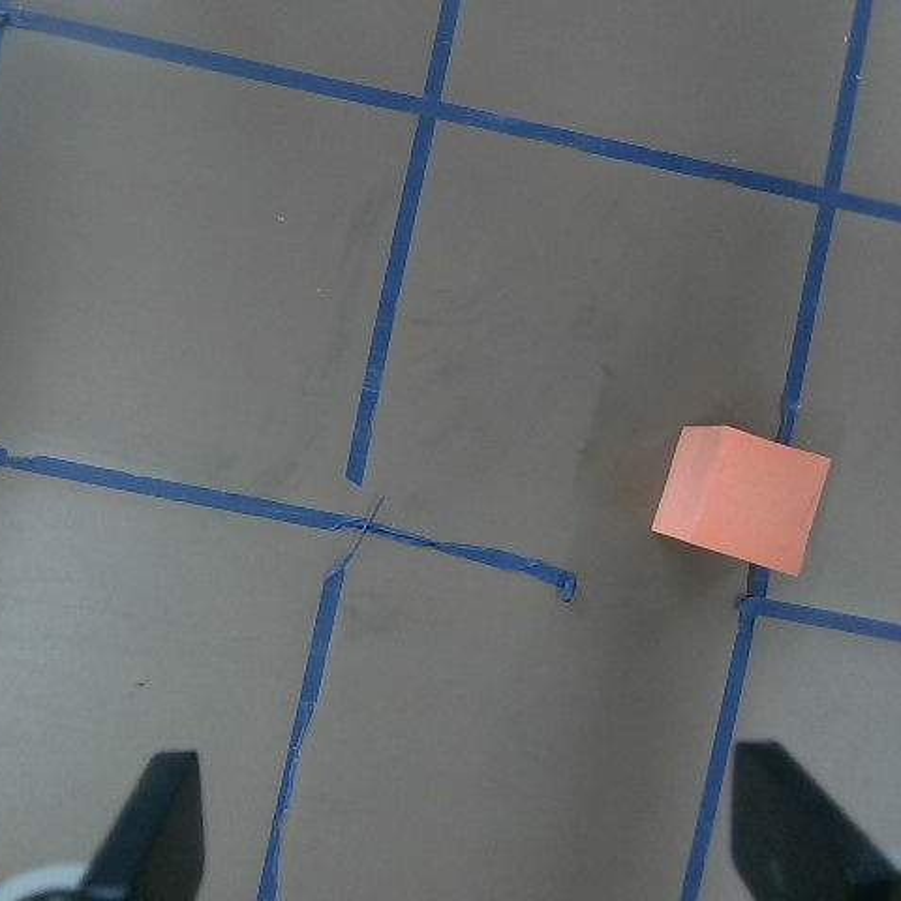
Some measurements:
Q: Left or right: where is the orange block relative to the jaws?
A: Right.
Q: Estimate how much forward motion is left before the fingertips draw even with the orange block. Roughly is fine.
A: 280 millimetres.
Q: I'm the arm. In my wrist camera, how far is the orange block above or below where I'm pointing? Roughly is fine.
A: Up 9 millimetres.
